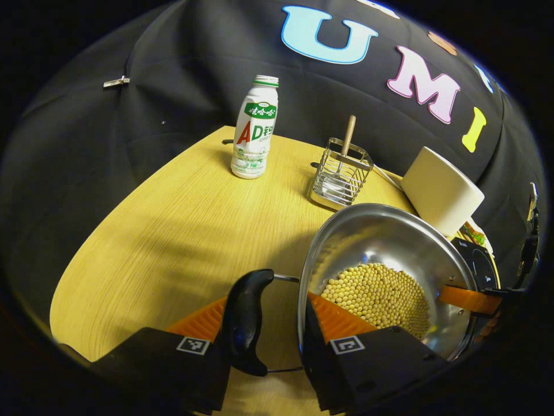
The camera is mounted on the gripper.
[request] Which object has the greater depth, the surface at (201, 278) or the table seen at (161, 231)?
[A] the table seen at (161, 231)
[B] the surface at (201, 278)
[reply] A
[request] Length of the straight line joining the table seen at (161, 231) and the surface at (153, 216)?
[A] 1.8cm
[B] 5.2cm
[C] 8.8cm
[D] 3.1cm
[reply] D
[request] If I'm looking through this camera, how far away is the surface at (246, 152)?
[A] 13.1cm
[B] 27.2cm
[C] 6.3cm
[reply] B
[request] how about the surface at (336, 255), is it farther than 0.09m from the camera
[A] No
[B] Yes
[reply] B
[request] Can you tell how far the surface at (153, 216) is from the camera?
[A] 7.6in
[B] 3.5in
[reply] A
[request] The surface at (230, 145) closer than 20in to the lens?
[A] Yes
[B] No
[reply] A
